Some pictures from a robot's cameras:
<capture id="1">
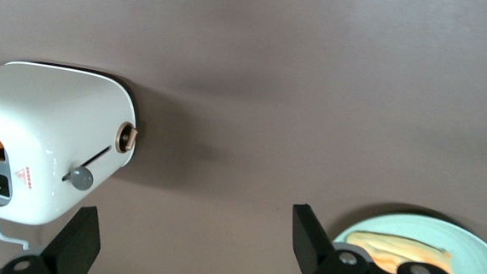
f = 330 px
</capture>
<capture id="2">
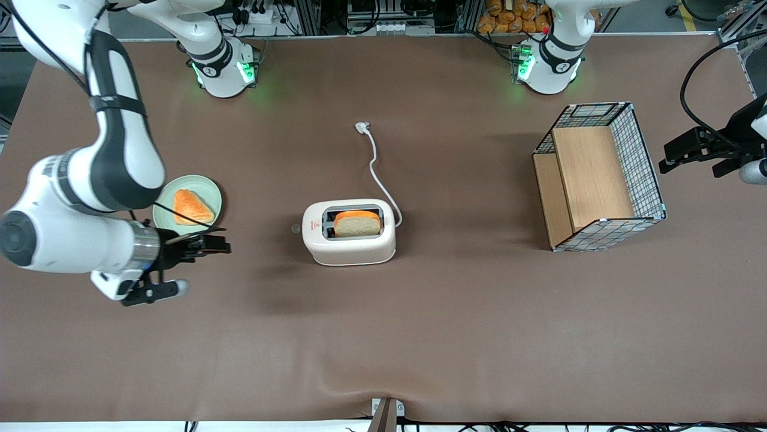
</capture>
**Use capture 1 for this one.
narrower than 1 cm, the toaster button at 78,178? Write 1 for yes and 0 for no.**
0

